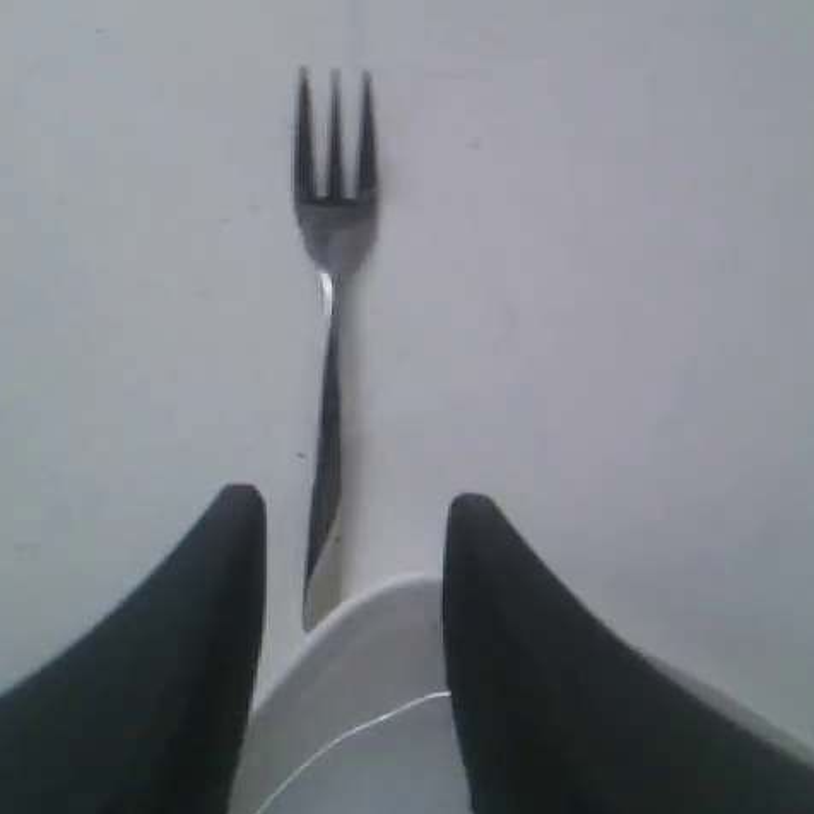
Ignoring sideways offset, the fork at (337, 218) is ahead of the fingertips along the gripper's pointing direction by 0.14 meters.
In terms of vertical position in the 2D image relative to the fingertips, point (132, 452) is further up.
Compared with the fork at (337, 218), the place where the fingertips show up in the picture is lower.
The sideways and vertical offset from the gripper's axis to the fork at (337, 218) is 0.01 meters to the left and 0.03 meters up.
